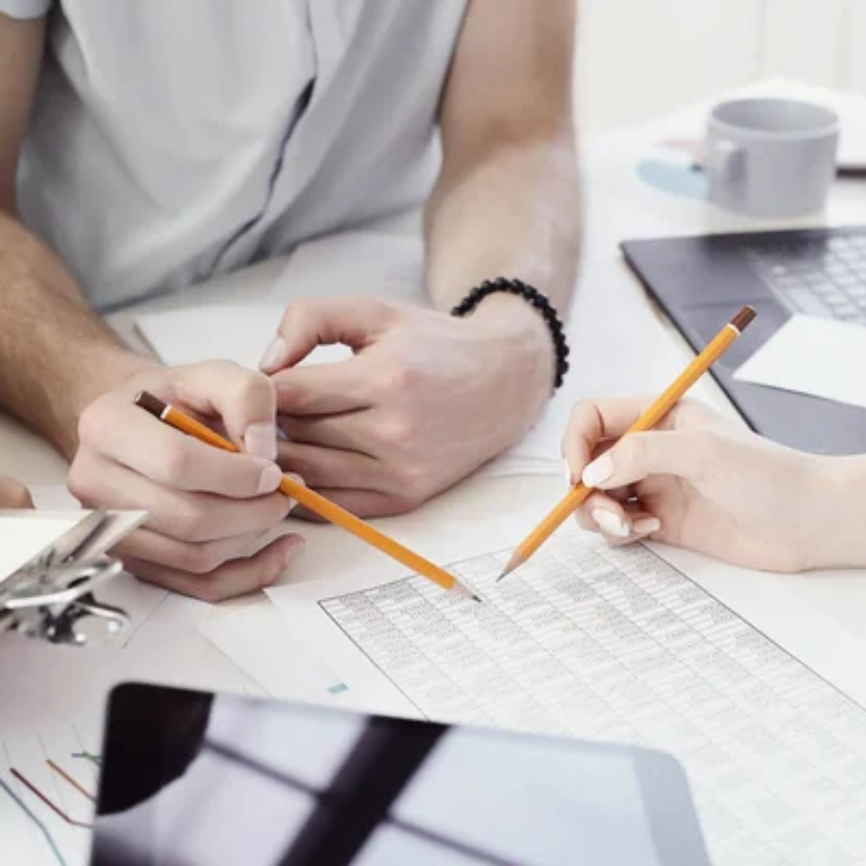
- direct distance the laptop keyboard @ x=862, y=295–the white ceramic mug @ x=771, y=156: 12.4 centimeters.
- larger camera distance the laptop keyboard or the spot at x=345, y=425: The laptop keyboard.
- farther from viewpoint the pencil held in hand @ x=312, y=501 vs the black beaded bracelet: The black beaded bracelet.
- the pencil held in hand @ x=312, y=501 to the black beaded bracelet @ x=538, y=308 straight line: 20.0 centimeters.
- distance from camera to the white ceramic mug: 123.3 centimeters.
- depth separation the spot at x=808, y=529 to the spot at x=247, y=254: 28.3 centimeters.
